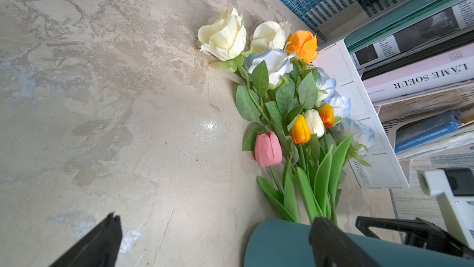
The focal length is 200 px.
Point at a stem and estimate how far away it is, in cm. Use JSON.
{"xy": [272, 172], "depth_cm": 29.5}
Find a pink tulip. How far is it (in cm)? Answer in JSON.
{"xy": [268, 149], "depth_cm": 26.9}
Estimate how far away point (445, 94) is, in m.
0.420
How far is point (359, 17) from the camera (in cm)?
55.5
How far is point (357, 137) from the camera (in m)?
0.398
